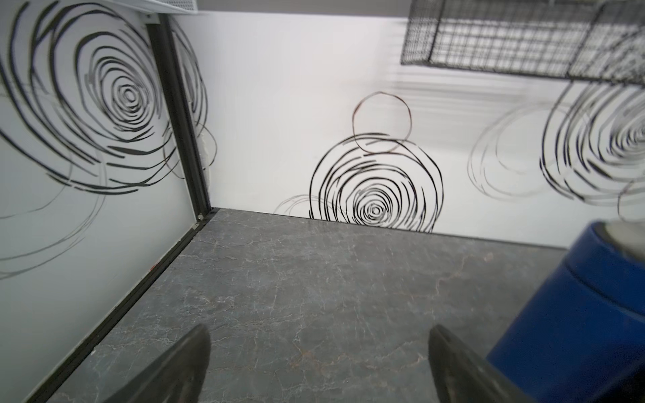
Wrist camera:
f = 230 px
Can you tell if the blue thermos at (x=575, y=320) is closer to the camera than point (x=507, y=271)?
Yes

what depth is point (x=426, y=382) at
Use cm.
27.1cm

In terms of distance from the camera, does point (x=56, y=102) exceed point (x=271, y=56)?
No

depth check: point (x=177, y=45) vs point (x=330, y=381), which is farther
Point (x=177, y=45)

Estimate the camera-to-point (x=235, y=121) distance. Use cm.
50.5cm

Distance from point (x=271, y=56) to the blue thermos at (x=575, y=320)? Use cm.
52.1cm

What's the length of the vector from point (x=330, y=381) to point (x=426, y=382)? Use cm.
11.7cm

